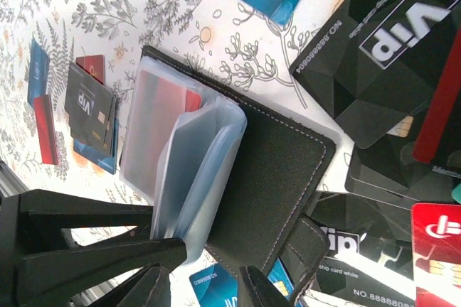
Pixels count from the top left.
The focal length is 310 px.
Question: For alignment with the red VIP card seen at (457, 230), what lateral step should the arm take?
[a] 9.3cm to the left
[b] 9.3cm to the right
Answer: [b]

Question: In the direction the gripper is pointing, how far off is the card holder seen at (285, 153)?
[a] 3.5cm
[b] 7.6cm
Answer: [b]

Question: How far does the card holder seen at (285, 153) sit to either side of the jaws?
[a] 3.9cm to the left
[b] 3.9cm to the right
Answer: [b]

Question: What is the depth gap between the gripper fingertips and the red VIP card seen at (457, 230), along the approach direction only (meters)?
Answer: 0.024m

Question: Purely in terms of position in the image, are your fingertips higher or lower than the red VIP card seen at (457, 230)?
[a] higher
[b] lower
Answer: [b]

